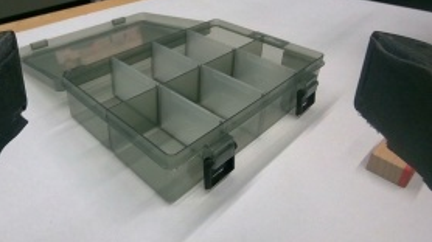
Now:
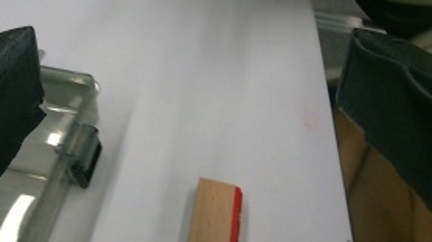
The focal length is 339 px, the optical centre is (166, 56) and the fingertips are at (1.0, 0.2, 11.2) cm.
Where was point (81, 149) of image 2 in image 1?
[306, 83]
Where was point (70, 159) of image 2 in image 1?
[299, 85]
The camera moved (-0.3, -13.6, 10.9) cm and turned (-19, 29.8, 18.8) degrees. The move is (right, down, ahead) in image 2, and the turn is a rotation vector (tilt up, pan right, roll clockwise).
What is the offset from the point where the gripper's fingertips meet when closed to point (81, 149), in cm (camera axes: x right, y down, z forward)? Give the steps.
Same point in image 1: (306, 83)
Lens distortion: small
Corrected for the turn = (306, 83) rotated by (19, -29.8, -18.8) degrees = (108, -47)
Disparity in y = -47 - 149 = -196 px
Pixels from centre = -47 - 56 = -103 px
Depth = (focal length · move down - pixels from centre · move ahead) / disparity = (339 · (-13.6) - (-103) · 10.9) / (-196) = (-4610.4 - (-1122.7)) / (-196) = -3487.7 / (-196) = 17.8 cm
Right of the camera = (x - centre x) · depth / focal length = (81 - 166) · 17.8 / 339 = -4.5 cm
Down from the camera = (y - centre y) · depth / focal length = (149 - 56) · 17.8 / 339 = 4.9 cm
Offset = (right, down, depth) - fingertips = (-4.5, 4.9, 17.8) - (1.0, 0.2, 11.2) = (-5.5, 4.7, 6.6) cm
Between the fingers? no
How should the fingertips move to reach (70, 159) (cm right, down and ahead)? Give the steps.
Same point in image 1: (299, 85)
Lens distortion: small
Corrected for the turn = (299, 85) rotated by (19, -29.8, -18.8) degrees = (102, -43)
Disparity in y = -43 - 159 = -202 px
Pixels from centre = -43 - 56 = -99 px
Depth = (focal length · move down - pixels from centre · move ahead) / disparity = (339 · (-13.6) - (-99) · 10.9) / (-202) = (-4610.4 - (-1079.1)) / (-202) = -3531.3 / (-202) = 17.5 cm
Right of the camera = (x - centre x) · depth / focal length = (70 - 166) · 17.5 / 339 = -5.0 cm
Down from the camera = (y - centre y) · depth / focal length = (159 - 56) · 17.5 / 339 = 5.3 cm
Offset = (right, down, depth) - fingertips = (-5.0, 5.3, 17.5) - (1.0, 0.2, 11.2) = (-6.0, 5.1, 6.3) cm
Between the fingers? no
